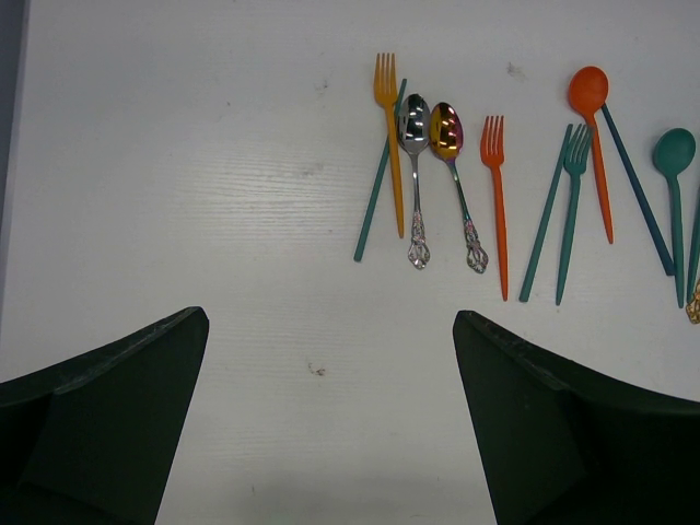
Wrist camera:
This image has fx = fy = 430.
### lateral delta fingertips to the orange fork at (492, 137)
Report lengths in meters. Digits only. Positive means right.
0.148

### The teal chopstick at (397, 106), left of the hand or right of it?
right

### Estimate how far the orange spoon sits to the left or right of the gripper tips. Report lengths in meters. Digits only. Count right as positive.
0.240

### What's the remaining forward stroke to the orange fork at (492, 137)? Report lengths in meters. Digits only.
0.283

